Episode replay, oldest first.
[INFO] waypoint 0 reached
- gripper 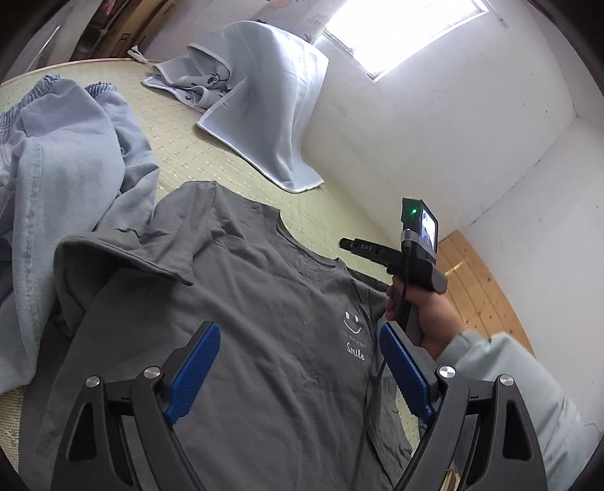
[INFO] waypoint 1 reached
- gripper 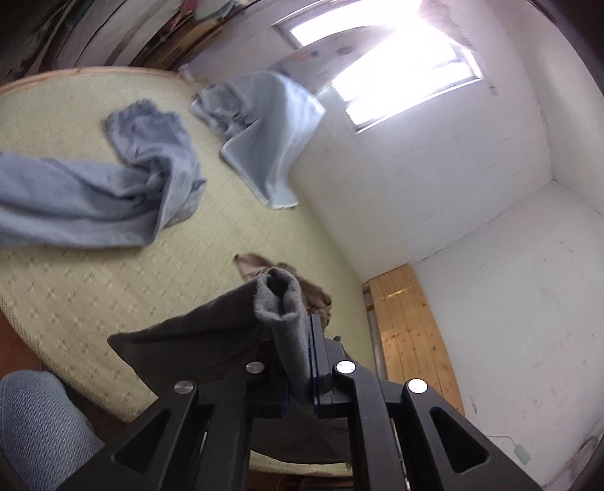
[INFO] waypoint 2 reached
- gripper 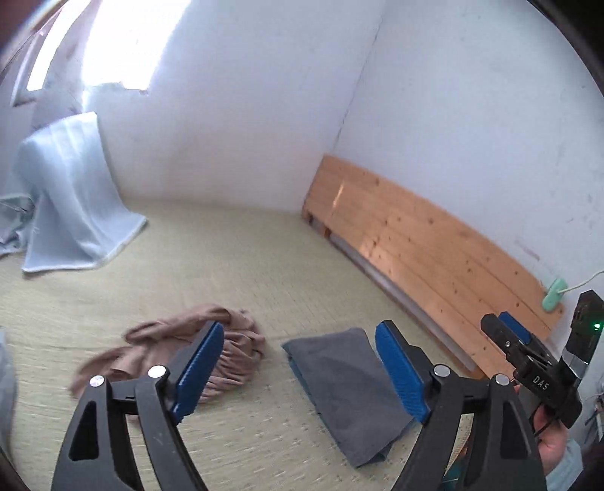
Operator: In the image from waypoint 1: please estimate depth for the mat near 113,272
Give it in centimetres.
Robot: approx. 30.5 cm
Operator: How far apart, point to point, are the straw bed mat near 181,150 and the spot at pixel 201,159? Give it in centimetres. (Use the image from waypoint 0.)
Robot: approx. 4.9 cm
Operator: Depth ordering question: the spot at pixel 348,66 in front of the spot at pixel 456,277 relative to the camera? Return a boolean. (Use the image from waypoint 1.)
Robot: true
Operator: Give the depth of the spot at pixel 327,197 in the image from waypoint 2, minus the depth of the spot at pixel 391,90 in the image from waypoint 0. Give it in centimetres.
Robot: 49.2 cm
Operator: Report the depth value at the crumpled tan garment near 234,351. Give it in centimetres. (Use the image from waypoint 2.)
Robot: approx. 42.4 cm
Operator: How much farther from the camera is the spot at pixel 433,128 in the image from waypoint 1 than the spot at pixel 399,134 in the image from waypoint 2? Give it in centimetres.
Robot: 20.8 cm
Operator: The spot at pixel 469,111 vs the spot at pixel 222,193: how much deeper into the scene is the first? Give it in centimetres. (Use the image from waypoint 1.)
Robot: approx. 32.9 cm
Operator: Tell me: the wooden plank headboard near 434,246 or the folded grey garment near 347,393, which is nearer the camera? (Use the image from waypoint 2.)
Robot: the folded grey garment
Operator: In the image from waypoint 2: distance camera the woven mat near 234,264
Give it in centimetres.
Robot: approx. 81.6 cm
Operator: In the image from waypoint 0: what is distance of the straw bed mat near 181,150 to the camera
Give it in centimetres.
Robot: approx. 38.0 cm
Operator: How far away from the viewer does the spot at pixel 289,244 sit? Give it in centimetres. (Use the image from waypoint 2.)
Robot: approx. 112.2 cm
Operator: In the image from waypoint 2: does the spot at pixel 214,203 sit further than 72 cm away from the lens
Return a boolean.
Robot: true
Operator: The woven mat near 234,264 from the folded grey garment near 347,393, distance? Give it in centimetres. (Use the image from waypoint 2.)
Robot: approx. 57.2 cm
